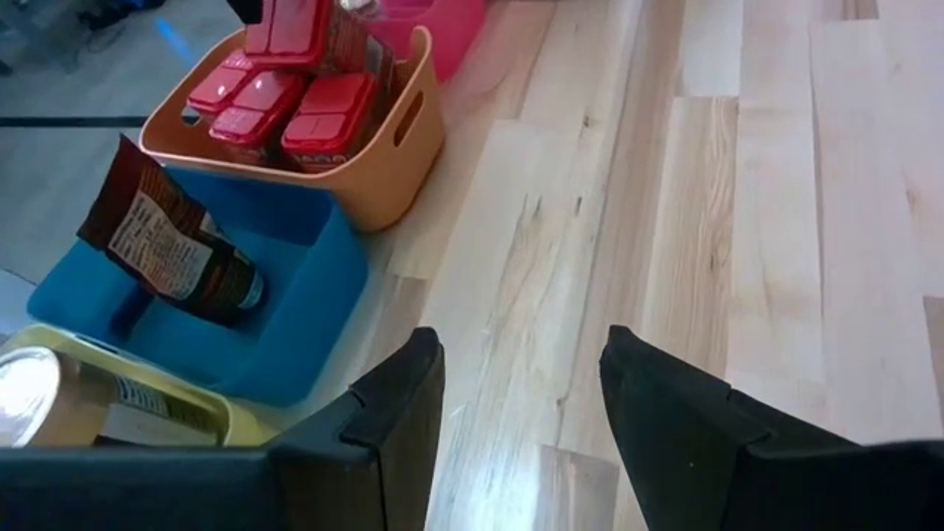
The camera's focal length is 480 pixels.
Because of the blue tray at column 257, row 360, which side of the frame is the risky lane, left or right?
Left.
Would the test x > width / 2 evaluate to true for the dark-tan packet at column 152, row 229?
No.
